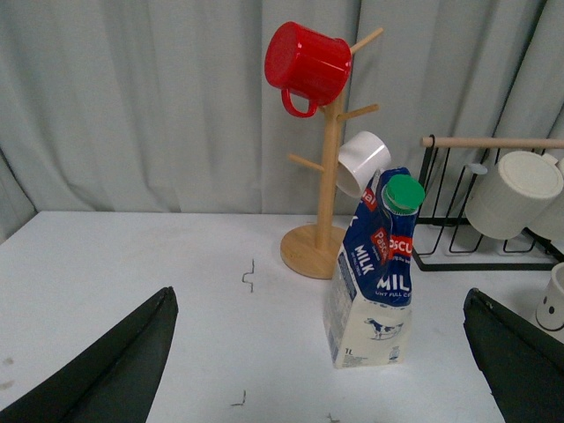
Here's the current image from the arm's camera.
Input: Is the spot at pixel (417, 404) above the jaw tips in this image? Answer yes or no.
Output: no
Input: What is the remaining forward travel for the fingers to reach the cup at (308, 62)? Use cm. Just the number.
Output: 30.2
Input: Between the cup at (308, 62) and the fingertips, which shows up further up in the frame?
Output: the cup at (308, 62)
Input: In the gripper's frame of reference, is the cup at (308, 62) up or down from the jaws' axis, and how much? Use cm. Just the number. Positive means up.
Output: 2.8
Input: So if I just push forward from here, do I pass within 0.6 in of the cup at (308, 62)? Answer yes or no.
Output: no
